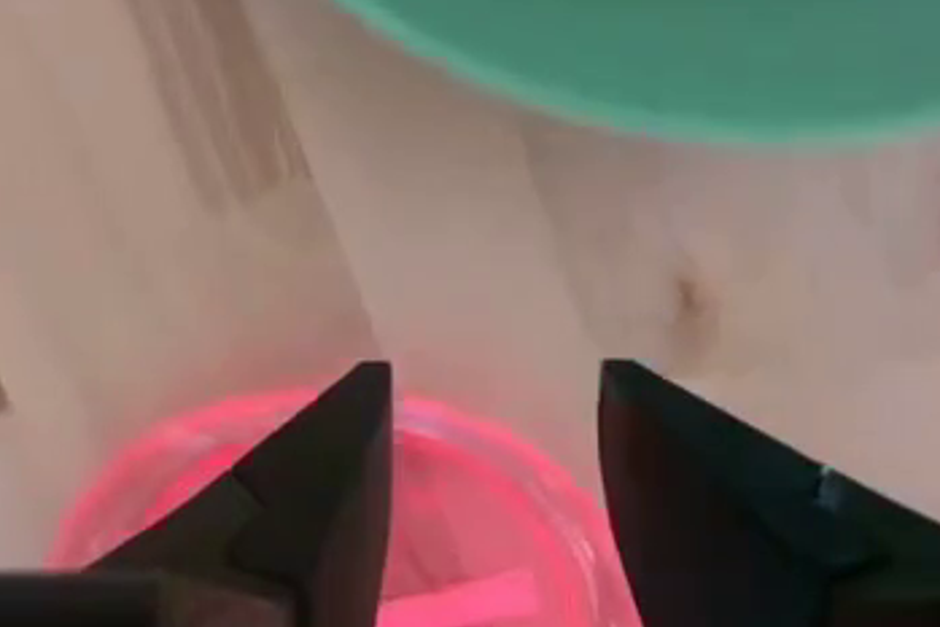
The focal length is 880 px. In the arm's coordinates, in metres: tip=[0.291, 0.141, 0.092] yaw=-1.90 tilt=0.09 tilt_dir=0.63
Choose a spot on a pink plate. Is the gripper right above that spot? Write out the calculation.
Pink plate: at (470, 590)
Spot straight below the gripper: (486, 197)
Gap right in the image ≈ -0.002 m
Gap up in the image ≈ -0.106 m
Image right, in the arm's axes = (cos(yaw), sin(yaw)) = (cos(-1.90), sin(-1.90)) = (-0.323, -0.946)
Image up, in the arm's axes = (-sin(yaw), cos(yaw)) = (0.946, -0.323)
Move = gap right × image right + gap up × image up = -0.002 × (-0.323, -0.946) + (-0.106) × (0.946, -0.323) = (-0.100, 0.036) m
Goal = tip + move = (0.291, 0.141) + (-0.100, 0.036) = (0.191, 0.177) m
Distance to move = √((-0.100)² + 0.036²) = 0.106 m
Lined up (within 0.02 m)? 0.106 ≥ 0.02, so no
